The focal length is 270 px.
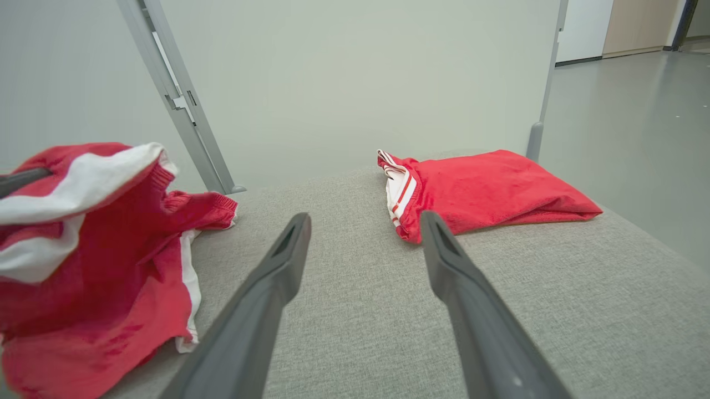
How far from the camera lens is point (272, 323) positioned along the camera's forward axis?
0.072 metres

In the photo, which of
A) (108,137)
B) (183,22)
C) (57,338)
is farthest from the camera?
(108,137)

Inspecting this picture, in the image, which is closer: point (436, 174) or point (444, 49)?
point (436, 174)

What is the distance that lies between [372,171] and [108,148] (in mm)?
324

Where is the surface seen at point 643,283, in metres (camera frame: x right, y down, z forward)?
(0.222, 0.066, 0.200)

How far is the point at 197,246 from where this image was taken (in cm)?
31.3

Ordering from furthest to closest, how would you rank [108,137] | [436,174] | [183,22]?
[108,137]
[183,22]
[436,174]

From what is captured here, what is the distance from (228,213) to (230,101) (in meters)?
0.441

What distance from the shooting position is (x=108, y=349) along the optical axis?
0.599ft

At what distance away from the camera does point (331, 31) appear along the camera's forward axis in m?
0.629

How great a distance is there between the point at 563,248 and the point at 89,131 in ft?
3.059

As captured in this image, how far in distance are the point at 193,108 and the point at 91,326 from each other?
0.587 m

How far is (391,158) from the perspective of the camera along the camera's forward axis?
388mm

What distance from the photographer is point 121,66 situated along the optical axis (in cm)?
58.9

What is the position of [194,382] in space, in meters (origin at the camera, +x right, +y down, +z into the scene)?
(-0.031, 0.036, 0.052)

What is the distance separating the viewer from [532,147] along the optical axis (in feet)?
2.848

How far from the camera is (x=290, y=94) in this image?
0.678 m

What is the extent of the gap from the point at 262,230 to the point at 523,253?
0.897 feet

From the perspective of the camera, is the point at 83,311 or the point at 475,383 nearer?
the point at 475,383

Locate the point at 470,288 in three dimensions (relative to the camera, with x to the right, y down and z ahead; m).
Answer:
(0.032, 0.024, 0.074)

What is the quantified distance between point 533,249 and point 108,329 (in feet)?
1.159

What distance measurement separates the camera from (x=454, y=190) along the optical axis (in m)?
0.299
